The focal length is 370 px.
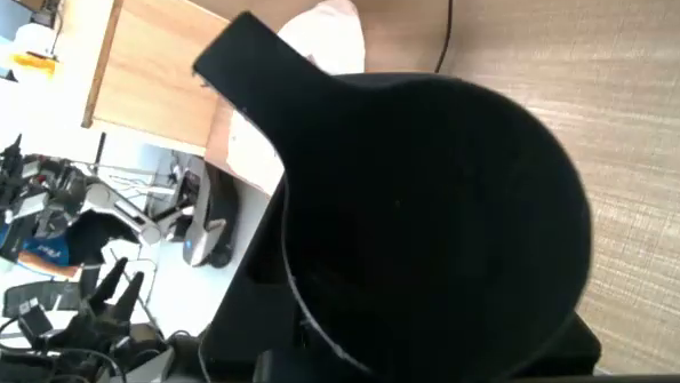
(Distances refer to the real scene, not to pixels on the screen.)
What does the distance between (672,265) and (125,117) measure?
36.21 inches

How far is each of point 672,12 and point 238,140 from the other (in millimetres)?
553

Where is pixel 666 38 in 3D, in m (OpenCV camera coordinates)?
(0.272, -0.128, 0.311)

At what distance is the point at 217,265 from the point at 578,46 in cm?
206.7

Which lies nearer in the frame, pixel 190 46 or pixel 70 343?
pixel 70 343

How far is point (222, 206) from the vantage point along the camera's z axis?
6.729 ft

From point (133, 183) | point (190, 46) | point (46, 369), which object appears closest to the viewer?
point (46, 369)

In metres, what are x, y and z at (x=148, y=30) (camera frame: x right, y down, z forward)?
(-0.409, -0.343, 0.785)

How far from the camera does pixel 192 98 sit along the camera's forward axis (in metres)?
0.876

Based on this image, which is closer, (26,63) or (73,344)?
(73,344)

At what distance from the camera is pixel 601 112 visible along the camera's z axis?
1.094 ft

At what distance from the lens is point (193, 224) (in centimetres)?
207.6

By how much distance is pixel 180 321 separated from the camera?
2398 millimetres

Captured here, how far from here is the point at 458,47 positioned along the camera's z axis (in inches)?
17.82

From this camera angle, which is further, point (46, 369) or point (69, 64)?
point (69, 64)

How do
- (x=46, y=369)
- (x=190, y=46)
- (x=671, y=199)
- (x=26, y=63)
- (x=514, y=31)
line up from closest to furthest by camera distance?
(x=671, y=199), (x=514, y=31), (x=46, y=369), (x=190, y=46), (x=26, y=63)

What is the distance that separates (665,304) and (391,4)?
48.3 cm

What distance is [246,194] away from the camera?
6.929ft

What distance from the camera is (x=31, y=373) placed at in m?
0.507

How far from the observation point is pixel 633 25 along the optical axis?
1.079ft

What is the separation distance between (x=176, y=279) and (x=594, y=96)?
2.711 meters

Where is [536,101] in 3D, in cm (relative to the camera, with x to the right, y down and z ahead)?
(19.7, -9.1, 37.5)

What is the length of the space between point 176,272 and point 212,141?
2001 millimetres
